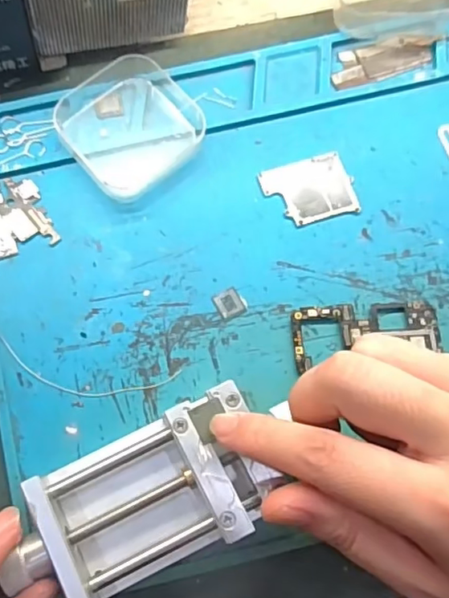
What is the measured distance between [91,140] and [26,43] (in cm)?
5.6

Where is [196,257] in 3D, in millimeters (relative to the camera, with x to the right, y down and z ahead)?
(-16, -20, 275)

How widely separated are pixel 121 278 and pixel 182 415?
0.265ft

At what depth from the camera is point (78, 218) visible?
271 millimetres

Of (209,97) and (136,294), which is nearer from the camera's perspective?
(136,294)

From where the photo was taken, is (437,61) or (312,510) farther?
(437,61)

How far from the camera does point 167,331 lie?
26.3cm

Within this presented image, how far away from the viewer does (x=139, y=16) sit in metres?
0.29

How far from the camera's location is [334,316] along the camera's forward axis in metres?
0.27

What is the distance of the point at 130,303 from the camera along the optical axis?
26.4 centimetres

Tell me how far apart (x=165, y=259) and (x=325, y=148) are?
0.10m

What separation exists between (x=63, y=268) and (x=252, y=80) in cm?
14.4

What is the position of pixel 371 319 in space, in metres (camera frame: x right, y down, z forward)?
(0.068, 0.011, 0.277)

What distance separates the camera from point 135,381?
253 millimetres

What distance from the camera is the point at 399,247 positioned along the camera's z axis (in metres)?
0.29

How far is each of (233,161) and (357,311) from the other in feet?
0.33

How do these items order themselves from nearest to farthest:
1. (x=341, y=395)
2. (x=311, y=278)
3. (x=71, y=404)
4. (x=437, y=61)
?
1. (x=341, y=395)
2. (x=71, y=404)
3. (x=311, y=278)
4. (x=437, y=61)

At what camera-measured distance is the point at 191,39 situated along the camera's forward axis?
314mm

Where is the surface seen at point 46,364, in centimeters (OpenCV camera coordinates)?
(-8.6, 3.2, 24.9)

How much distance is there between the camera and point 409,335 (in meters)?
0.28

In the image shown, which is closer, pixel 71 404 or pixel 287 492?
pixel 287 492

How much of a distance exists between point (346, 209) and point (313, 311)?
5.9cm

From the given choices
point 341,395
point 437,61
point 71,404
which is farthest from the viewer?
point 437,61
